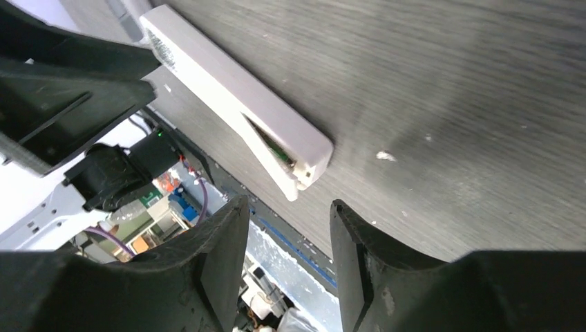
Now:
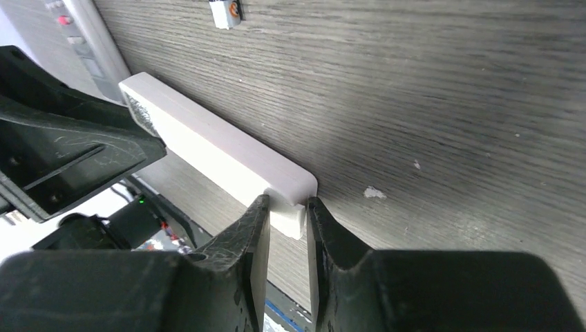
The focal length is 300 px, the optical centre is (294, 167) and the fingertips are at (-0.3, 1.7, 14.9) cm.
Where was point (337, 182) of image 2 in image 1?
[352, 142]
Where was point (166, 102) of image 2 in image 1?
[189, 44]
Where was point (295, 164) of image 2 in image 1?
[313, 127]
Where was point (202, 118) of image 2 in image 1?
[225, 68]
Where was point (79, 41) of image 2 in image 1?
out of view
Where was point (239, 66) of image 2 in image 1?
[264, 22]
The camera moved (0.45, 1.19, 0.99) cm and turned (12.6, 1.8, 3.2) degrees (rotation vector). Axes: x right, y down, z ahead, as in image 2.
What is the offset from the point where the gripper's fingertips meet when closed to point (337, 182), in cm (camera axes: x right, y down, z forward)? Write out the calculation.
Same point in image 1: (352, 142)
Lens distortion: small
Corrected for the turn = (352, 142) rotated by (-12.6, -1.8, -3.2) degrees = (343, 205)
Parallax in y = 205 - 182 = 23 px
Pixels from centre = 205 - 167 = 38 px
Depth = (focal length * move down - pixels from centre * move ahead) / parallax = (300 * 1.19 - 38 * 0.99) / 23 = (357 - 37.62) / 23 = 319.38 / 23 = 13.9 cm
Right of the camera = (x - centre x) * depth / focal length = (337 - 294) * 13.9 / 300 = 2.0 cm
Down from the camera = (y - centre y) * depth / focal length = (182 - 167) * 13.9 / 300 = 0.7 cm
Offset = (right, down, depth) - fingertips = (2.0, 0.7, 13.9) - (-0.3, 1.7, 14.9) = (2.3, -1.0, -1.0) cm
Between the fingers? maybe
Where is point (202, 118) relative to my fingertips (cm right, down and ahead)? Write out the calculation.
Same point in image 1: (225, 68)
Lens distortion: small
Corrected for the turn = (225, 68) rotated by (-12.6, -1.8, -3.2) degrees = (215, 141)
Parallax in y = 141 - 118 = 23 px
Pixels from centre = 141 - 167 = -26 px
Depth = (focal length * move down - pixels from centre * move ahead) / parallax = (300 * 1.19 - (-26) * 0.99) / 23 = (357 - (-25.74)) / 23 = 382.74 / 23 = 16.6 cm
Right of the camera = (x - centre x) * depth / focal length = (202 - 294) * 16.6 / 300 = -5.1 cm
Down from the camera = (y - centre y) * depth / focal length = (118 - 167) * 16.6 / 300 = -2.7 cm
Offset = (right, down, depth) - fingertips = (-5.1, -2.7, 16.6) - (-0.3, 1.7, 14.9) = (-4.8, -4.4, 1.7) cm
Between the fingers? no
